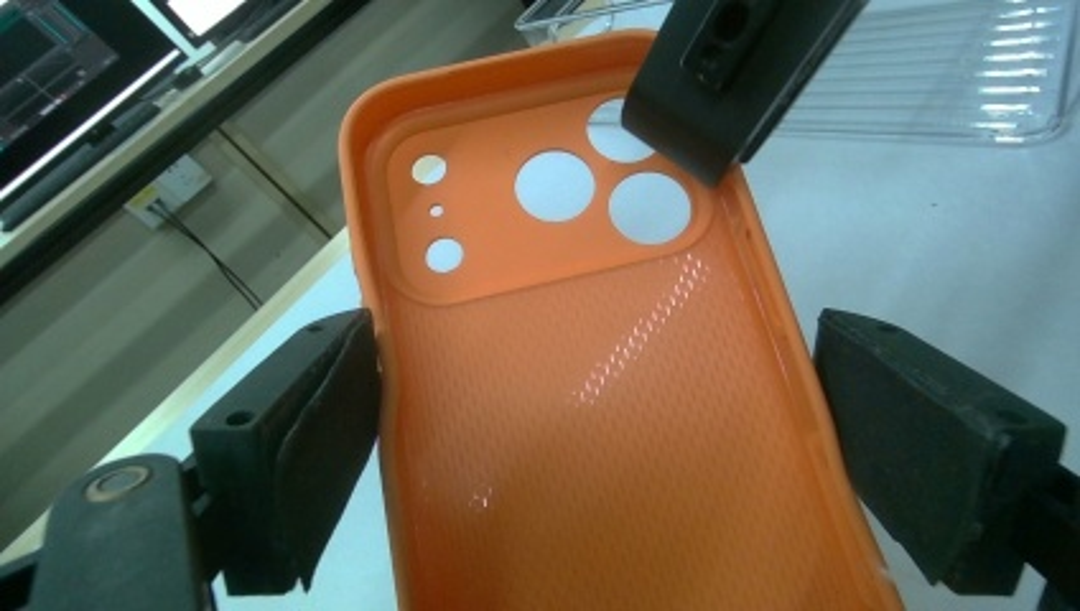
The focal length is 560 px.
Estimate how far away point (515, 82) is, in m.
0.106
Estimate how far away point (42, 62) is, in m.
1.304
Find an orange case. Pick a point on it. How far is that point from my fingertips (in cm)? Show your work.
Where the fingertips would meet: pixel (587, 342), depth ≈ 11.4 cm
Orange case: pixel (612, 467), depth ≈ 8.9 cm
Ahead = object depth - fingertip depth = 8.9 - 11.4 = -2.5 cm
Right of the fingertips ≈ 0.2 cm
Down from the fingertips ≈ 1.9 cm
Straight-line distance = sqrt(ahead^2 + right^2 + down^2) = sqrt((-2.5)^2 + 0.2^2 + 1.9^2) = 3.1 cm
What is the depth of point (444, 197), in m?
0.105
